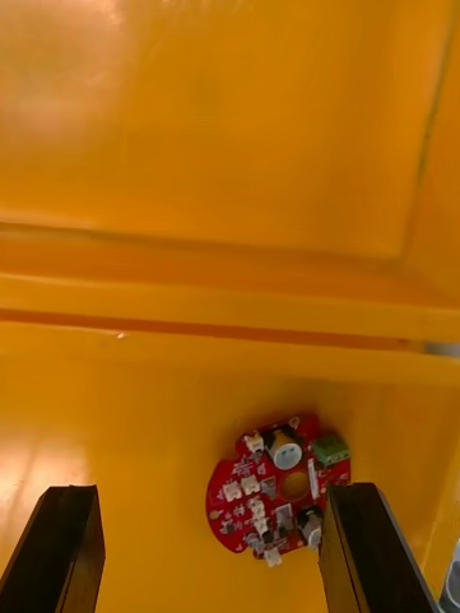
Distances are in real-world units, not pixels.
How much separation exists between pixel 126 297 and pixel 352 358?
0.10 metres

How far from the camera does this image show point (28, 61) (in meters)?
0.21

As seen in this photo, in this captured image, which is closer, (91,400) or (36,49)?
(36,49)

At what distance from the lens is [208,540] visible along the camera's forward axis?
0.32 meters

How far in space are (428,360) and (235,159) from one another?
0.424ft

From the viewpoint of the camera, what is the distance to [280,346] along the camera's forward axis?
0.688ft

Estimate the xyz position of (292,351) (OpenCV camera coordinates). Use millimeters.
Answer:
(26, 18, 211)

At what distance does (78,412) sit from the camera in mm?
276

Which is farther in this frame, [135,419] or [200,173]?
[135,419]

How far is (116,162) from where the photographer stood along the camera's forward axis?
0.24 metres

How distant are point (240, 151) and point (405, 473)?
19.3cm

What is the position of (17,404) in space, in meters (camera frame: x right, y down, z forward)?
(-0.114, 0.052, 0.269)

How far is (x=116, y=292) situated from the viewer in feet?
0.63

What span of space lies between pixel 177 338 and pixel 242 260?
60mm

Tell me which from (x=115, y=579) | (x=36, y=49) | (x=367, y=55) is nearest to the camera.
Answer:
(x=36, y=49)

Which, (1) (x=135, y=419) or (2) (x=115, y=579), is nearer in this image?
(1) (x=135, y=419)

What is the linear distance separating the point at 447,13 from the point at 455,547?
26.5 cm

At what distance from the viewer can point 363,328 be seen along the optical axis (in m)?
0.21

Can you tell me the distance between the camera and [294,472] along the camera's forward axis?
30.1cm

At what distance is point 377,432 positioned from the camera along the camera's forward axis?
30.8 centimetres

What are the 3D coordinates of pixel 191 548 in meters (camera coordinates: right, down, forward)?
(-0.024, 0.147, 0.317)

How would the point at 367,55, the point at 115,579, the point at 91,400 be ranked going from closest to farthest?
the point at 367,55
the point at 91,400
the point at 115,579

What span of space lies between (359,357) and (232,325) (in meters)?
0.06
